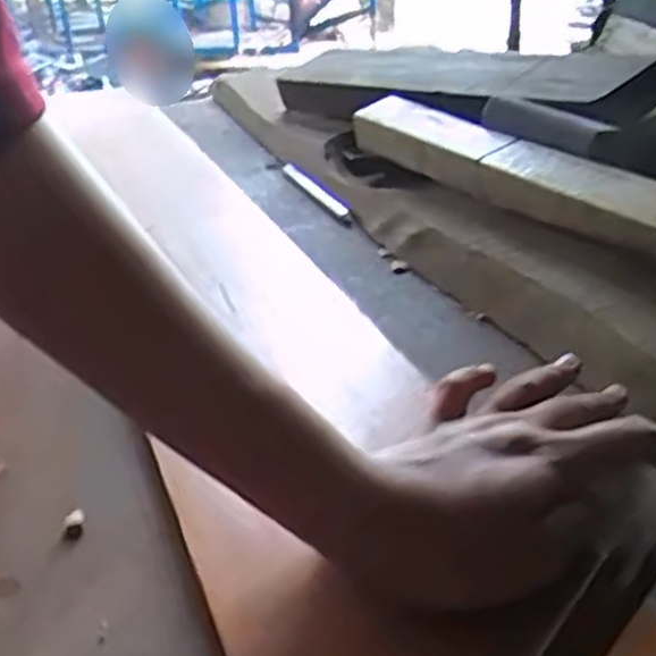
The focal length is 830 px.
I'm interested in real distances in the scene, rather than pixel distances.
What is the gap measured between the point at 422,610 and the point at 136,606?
9.8 cm

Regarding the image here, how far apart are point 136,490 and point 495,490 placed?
152 mm

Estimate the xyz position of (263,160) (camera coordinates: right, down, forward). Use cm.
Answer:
(-5.8, -15.2, 75.7)

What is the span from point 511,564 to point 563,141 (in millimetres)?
323

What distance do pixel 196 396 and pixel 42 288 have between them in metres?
0.06

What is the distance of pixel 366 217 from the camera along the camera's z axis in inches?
23.66

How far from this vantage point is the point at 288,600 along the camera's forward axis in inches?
10.62

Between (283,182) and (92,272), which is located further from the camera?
(283,182)

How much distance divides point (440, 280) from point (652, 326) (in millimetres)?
140

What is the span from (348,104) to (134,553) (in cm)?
48.7

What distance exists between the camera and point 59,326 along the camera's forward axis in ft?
0.85

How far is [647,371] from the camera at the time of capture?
0.37 meters

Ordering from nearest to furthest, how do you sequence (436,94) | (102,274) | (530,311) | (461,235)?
(102,274)
(530,311)
(461,235)
(436,94)

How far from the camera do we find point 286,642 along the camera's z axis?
25.7 cm

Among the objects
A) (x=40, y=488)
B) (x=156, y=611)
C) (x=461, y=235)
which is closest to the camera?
(x=156, y=611)

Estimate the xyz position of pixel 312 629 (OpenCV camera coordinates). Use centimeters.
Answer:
(-0.5, 9.4, 25.9)

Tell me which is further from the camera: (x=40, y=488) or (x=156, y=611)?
(x=40, y=488)

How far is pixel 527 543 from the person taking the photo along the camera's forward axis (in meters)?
0.27

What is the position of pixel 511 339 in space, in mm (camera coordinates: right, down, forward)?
(96, 6, 434)

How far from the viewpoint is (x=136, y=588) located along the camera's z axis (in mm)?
293

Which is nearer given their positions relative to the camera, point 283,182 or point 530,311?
point 530,311

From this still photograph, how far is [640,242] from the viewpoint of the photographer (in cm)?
43.3

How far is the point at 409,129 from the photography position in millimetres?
610
